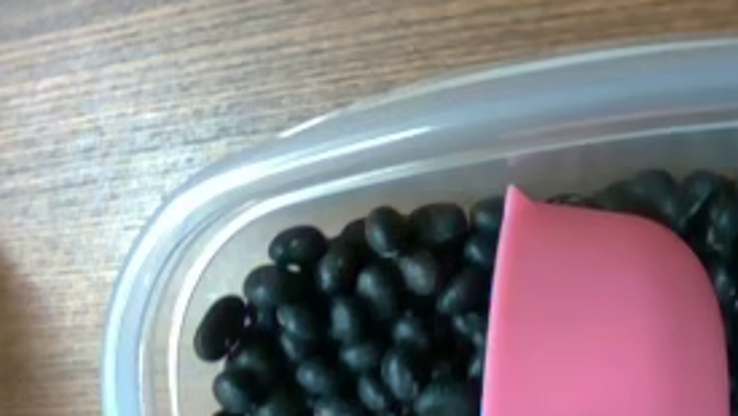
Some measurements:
Prompt: the depth at point (401, 323) (mm)? No need to be exact.
Response: 152 millimeters

Prompt: the depth at point (597, 304) (mm)? No need to be exact.
Response: 121 millimeters

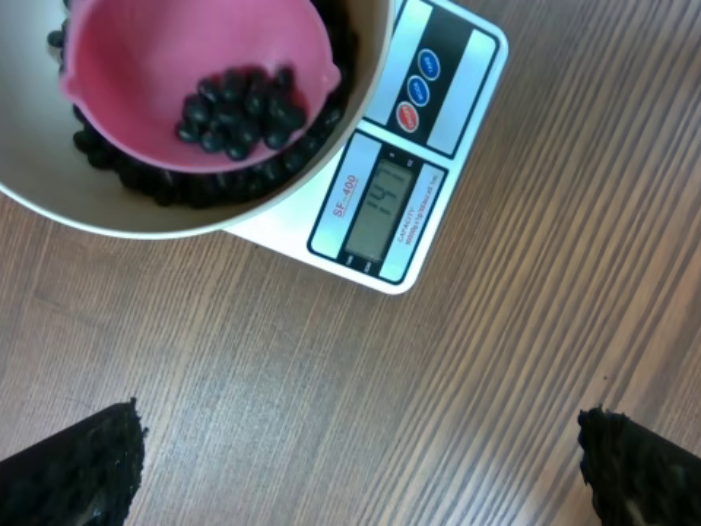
Prompt: the depth at point (266, 284) (mm)? No need to be exact.
Response: 272 millimeters

Prompt: the depth at point (225, 347) (mm)? No need to be exact.
Response: 276 millimeters

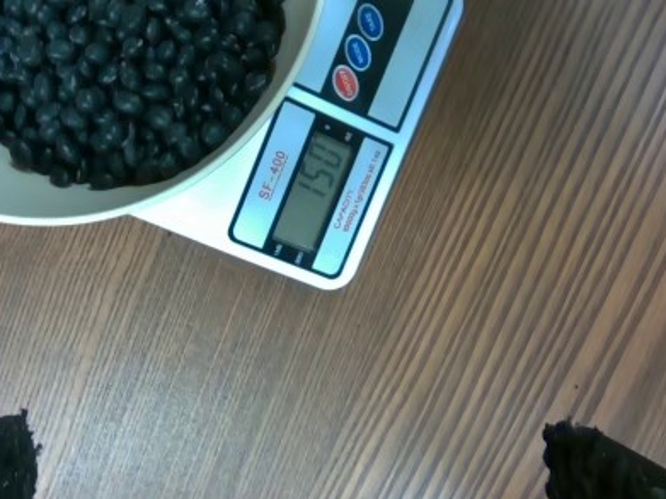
Prompt: the depth at point (516, 423) (mm)? No need to be exact.
Response: 293 millimeters

Prompt: the depth at point (140, 389) (mm)? No need to be exact.
Response: 270 millimeters

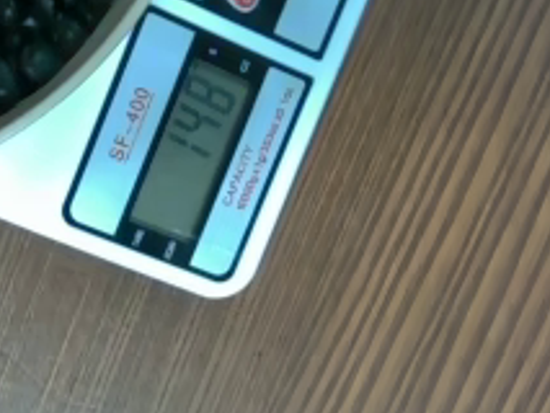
Prompt: the depth at point (401, 89) (mm)? No need to be exact.
Response: 279 millimeters

Prompt: the depth at point (225, 127) (mm)? No need to be exact.
Response: 254 millimeters

